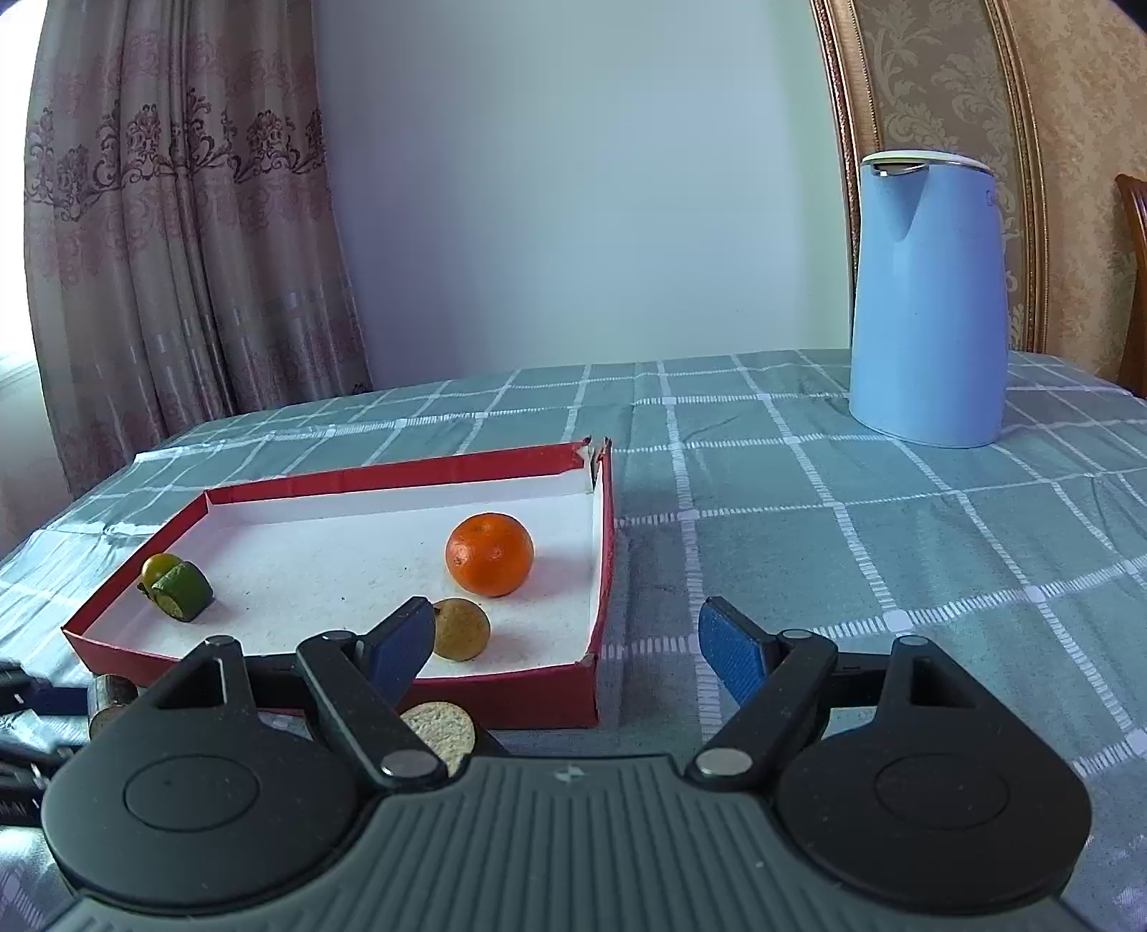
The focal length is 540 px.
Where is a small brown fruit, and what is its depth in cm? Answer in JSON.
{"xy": [461, 628], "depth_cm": 21.9}
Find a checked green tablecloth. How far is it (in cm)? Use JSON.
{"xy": [861, 574], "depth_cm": 23.8}
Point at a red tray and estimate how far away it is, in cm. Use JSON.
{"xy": [502, 692], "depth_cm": 17.6}
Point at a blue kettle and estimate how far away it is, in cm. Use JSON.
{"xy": [929, 298], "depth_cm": 32.0}
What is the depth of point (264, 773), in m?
0.049
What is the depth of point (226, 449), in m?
0.571
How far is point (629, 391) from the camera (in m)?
0.550
